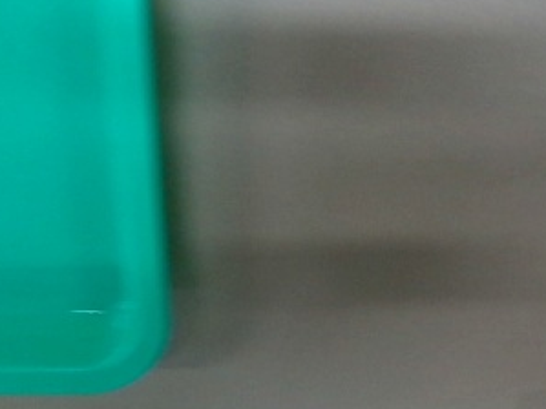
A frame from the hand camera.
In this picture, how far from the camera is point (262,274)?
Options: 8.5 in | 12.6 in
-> 12.6 in
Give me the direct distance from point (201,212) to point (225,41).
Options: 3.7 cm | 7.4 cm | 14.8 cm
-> 7.4 cm
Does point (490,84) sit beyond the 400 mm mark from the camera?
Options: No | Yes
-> No
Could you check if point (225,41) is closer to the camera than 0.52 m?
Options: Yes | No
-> Yes
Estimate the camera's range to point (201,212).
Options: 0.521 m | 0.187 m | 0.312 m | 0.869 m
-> 0.312 m
